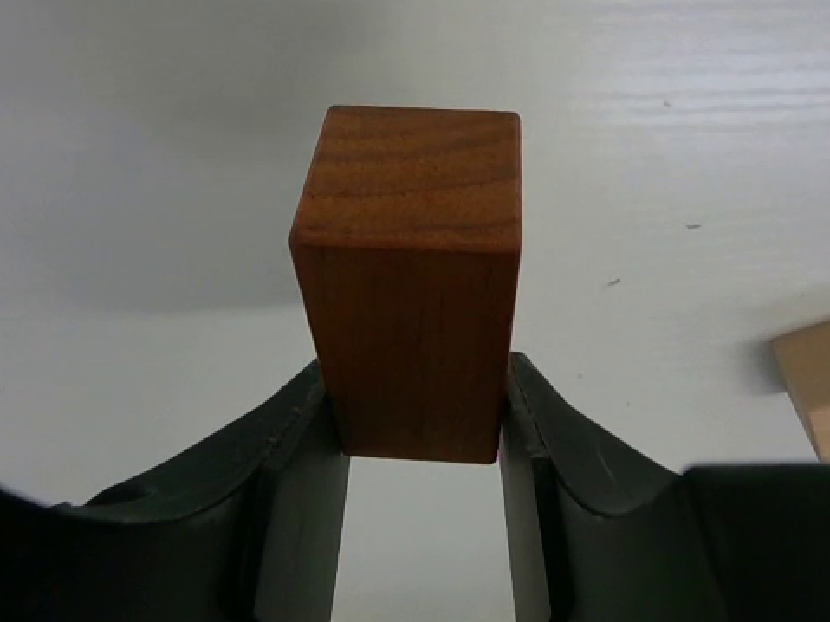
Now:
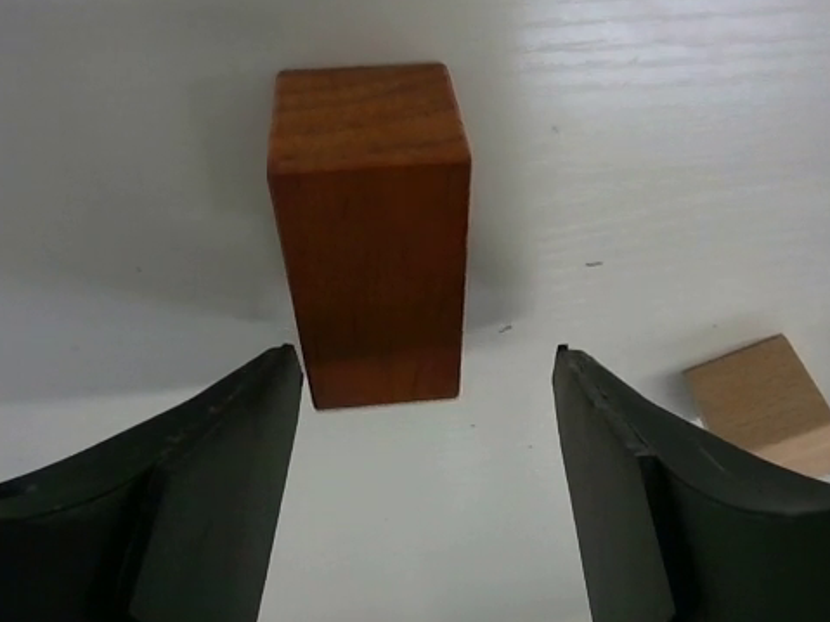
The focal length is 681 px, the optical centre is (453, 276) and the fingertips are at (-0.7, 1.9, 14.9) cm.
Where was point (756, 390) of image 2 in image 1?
out of view
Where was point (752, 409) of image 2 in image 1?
out of view
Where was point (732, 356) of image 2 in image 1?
[815, 327]
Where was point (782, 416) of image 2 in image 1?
out of view
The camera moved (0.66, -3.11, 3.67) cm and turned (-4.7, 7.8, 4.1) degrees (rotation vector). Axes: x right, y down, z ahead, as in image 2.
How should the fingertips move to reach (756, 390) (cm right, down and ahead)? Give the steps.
Same point in image 1: out of view, so can't triangulate
Depth by eye ≈ 18.1 cm
Right of the camera = (x - centre x) × depth / focal length = (756 - 453) × 18.1 / 681 = 8.1 cm
Down from the camera = (y - centre y) × depth / focal length = (390 - 276) × 18.1 / 681 = 3.0 cm
From the fingertips = (right, down, depth) - fingertips = (8.1, 3.0, 18.1) - (-0.7, 1.9, 14.9) = (8.8, 1.1, 3.2) cm
Between the fingers? no
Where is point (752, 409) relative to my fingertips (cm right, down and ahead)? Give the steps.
Same point in image 1: out of view, so can't triangulate
Depth by eye ≈ 17.9 cm
Right of the camera = (x - centre x) × depth / focal length = (752 - 453) × 17.9 / 681 = 7.9 cm
Down from the camera = (y - centre y) × depth / focal length = (409 - 276) × 17.9 / 681 = 3.5 cm
From the fingertips = (right, down, depth) - fingertips = (7.9, 3.5, 17.9) - (-0.7, 1.9, 14.9) = (8.6, 1.6, 3.0) cm
Between the fingers? no
